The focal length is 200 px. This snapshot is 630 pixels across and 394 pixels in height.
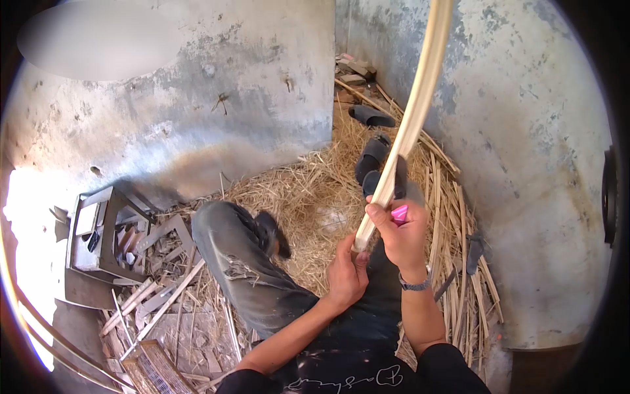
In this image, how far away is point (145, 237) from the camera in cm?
92.8

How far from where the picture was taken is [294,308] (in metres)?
0.446

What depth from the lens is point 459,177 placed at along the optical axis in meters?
0.893

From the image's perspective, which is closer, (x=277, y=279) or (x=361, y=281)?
(x=361, y=281)

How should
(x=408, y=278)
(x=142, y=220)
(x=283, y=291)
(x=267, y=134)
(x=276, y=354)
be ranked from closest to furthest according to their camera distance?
1. (x=408, y=278)
2. (x=276, y=354)
3. (x=283, y=291)
4. (x=267, y=134)
5. (x=142, y=220)

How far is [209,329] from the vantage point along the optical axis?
28.84 inches

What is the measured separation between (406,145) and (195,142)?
82.2 centimetres

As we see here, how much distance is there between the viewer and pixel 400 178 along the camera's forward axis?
9.00 inches

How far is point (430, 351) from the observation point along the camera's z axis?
24.9cm

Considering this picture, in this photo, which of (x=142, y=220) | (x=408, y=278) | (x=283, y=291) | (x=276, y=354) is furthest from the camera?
(x=142, y=220)

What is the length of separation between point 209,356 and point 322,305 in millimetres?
814

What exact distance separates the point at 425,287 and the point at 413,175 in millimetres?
792

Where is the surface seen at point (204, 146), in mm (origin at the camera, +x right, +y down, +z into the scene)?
(-458, -223, 794)

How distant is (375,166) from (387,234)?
82.9 cm

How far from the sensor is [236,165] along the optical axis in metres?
0.972

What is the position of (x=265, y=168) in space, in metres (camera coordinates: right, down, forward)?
(-0.225, -0.150, 1.042)

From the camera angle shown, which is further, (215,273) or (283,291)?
(283,291)

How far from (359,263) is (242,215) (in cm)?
25.4

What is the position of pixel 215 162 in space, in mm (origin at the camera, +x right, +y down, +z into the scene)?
(-450, -169, 903)

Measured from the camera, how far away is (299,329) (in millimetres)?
338

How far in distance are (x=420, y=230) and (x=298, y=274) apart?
0.684 metres

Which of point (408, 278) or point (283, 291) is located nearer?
point (408, 278)

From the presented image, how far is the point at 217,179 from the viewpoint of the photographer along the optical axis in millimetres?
999
